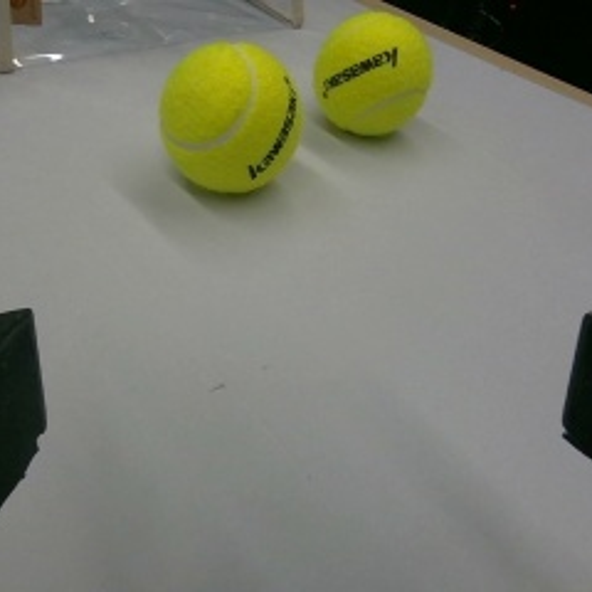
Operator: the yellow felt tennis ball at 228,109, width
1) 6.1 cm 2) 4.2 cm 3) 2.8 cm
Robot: 1
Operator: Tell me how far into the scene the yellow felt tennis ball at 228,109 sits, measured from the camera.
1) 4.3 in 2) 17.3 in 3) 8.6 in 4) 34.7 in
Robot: 3
